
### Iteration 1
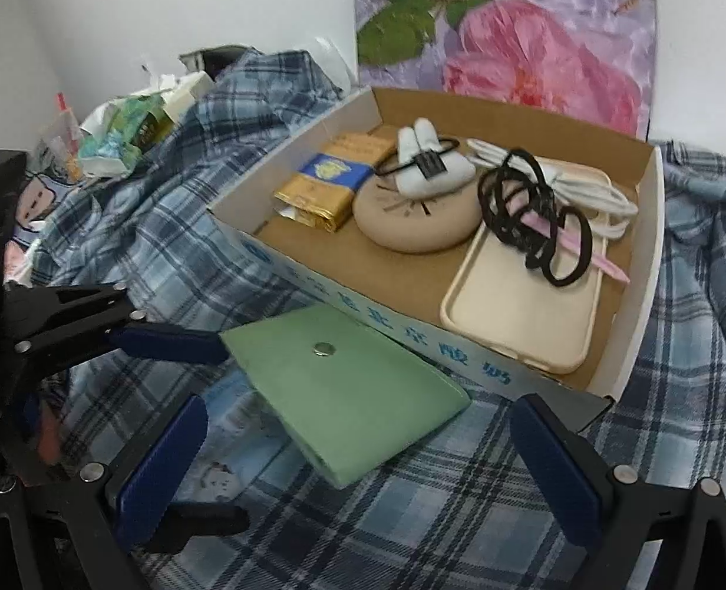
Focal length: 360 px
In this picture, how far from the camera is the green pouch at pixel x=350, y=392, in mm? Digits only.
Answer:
134
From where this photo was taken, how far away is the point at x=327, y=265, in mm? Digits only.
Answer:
215
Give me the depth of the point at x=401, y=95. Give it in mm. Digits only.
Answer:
268
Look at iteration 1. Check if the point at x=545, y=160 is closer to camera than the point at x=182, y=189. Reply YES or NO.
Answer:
YES

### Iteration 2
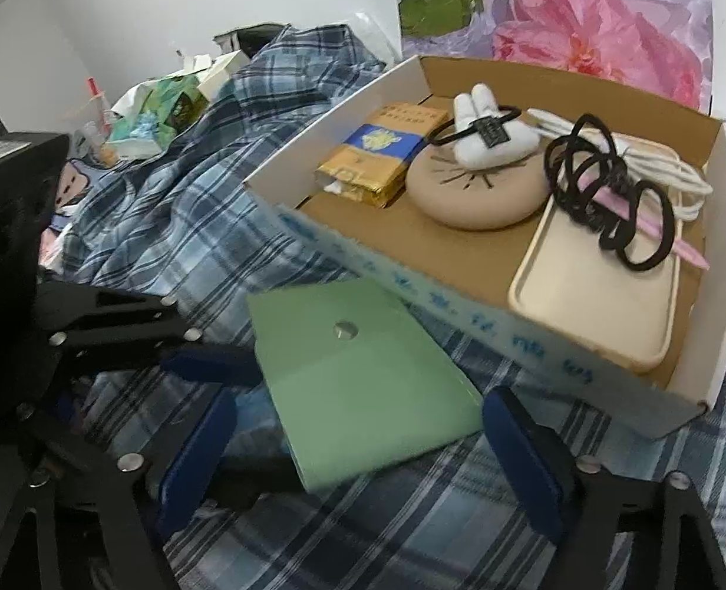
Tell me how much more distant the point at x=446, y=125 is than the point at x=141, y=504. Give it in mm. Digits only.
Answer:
145
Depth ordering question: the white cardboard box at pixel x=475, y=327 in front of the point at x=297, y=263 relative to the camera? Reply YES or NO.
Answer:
YES
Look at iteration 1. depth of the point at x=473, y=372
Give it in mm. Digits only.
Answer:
139
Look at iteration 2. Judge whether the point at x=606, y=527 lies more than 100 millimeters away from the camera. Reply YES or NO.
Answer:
NO
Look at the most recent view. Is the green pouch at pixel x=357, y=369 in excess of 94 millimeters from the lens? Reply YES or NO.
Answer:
YES
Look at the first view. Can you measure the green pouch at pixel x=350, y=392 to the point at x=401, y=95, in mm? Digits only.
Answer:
246
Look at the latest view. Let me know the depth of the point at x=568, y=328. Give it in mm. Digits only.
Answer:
127
